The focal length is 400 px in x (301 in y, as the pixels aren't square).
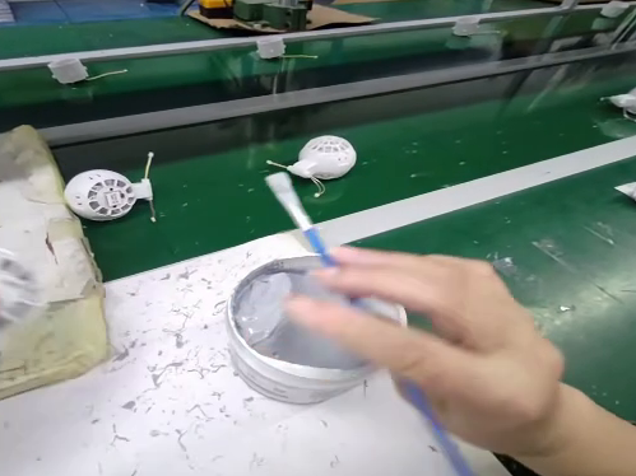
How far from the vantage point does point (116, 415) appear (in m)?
0.242

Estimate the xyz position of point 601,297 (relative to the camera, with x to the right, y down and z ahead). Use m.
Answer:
(0.244, 0.068, 0.396)

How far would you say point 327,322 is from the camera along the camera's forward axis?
0.131 meters

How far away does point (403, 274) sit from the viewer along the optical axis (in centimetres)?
14.7

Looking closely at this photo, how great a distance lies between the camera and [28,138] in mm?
415

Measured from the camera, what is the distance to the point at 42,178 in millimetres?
351

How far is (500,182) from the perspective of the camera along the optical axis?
1.659 ft

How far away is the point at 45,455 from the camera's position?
0.221 m

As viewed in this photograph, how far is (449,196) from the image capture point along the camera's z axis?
1.544 feet

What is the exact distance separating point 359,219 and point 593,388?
0.247 meters

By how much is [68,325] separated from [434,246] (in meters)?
0.326

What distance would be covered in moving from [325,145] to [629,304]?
339mm

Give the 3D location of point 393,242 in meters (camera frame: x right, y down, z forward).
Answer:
(0.071, 0.005, 0.404)

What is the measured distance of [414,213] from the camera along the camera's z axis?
44.0cm

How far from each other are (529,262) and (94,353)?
0.390 meters

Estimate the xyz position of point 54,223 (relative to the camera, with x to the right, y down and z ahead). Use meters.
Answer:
(-0.220, -0.016, 0.305)
